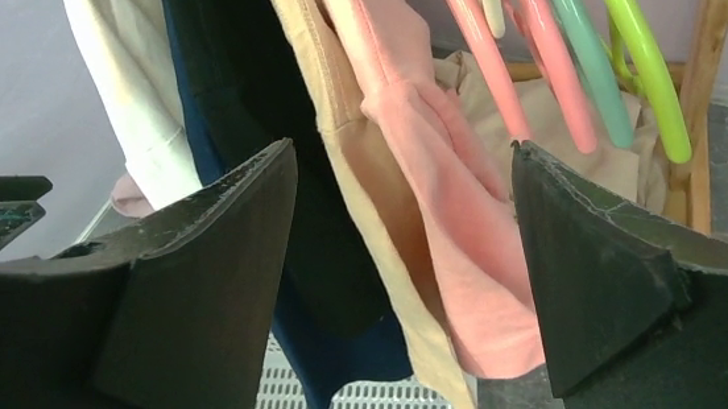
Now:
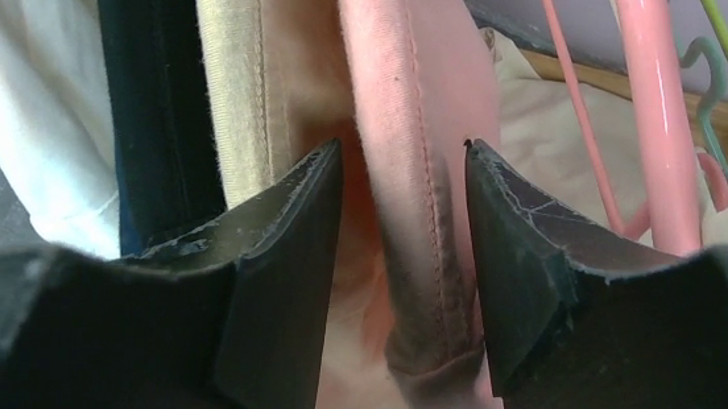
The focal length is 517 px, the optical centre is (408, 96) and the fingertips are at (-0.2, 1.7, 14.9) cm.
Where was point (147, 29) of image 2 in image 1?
out of view
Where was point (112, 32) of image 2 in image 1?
out of view
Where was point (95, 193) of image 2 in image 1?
[165, 128]
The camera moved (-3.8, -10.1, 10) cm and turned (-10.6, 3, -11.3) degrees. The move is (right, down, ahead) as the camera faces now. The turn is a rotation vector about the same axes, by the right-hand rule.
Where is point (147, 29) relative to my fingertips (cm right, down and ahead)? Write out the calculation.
Same point in image 1: out of view, so can't triangulate
Depth ≈ 13.5 cm
Right of the camera = (x - centre x) * depth / focal length = (147 - 408) * 13.5 / 517 = -6.8 cm
Down from the camera = (y - centre y) * depth / focal length = (29 - 96) * 13.5 / 517 = -1.7 cm
From the fingertips = (right, down, depth) - fingertips = (-6.8, -1.7, 13.5) - (-0.2, 1.7, 14.9) = (-6.6, -3.4, -1.4) cm
Would closing now pinch that exact spot? no
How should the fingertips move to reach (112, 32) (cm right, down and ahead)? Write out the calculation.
Same point in image 1: out of view, so can't triangulate
Depth ≈ 13.3 cm
Right of the camera = (x - centre x) * depth / focal length = (112 - 408) * 13.3 / 517 = -7.6 cm
Down from the camera = (y - centre y) * depth / focal length = (32 - 96) * 13.3 / 517 = -1.6 cm
From the fingertips = (right, down, depth) - fingertips = (-7.6, -1.6, 13.3) - (-0.2, 1.7, 14.9) = (-7.4, -3.3, -1.6) cm
Would closing now pinch that exact spot? no
